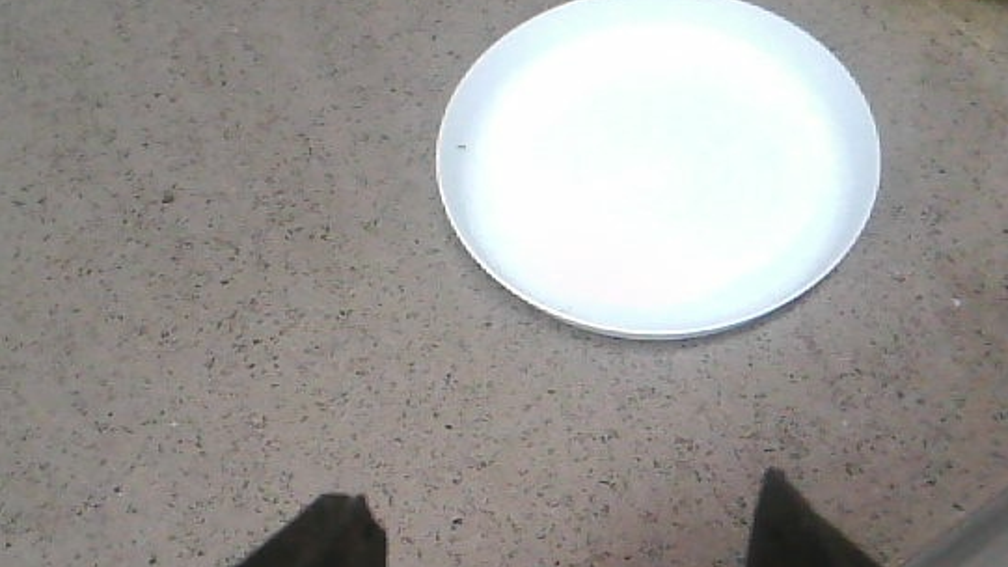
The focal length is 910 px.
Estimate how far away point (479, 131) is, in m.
0.402
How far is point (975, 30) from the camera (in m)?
0.430
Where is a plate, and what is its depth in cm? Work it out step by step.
Location: (660, 161)
Endpoints: (436, 163), (878, 163)
Apparent size = 878 - 436 = 442 px
Physical size: about 18.2 cm
Distance from the camera = focal length * physical size / apparent size = 910 * 18.2 / 442 = 37.5 cm
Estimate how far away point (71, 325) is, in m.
0.375
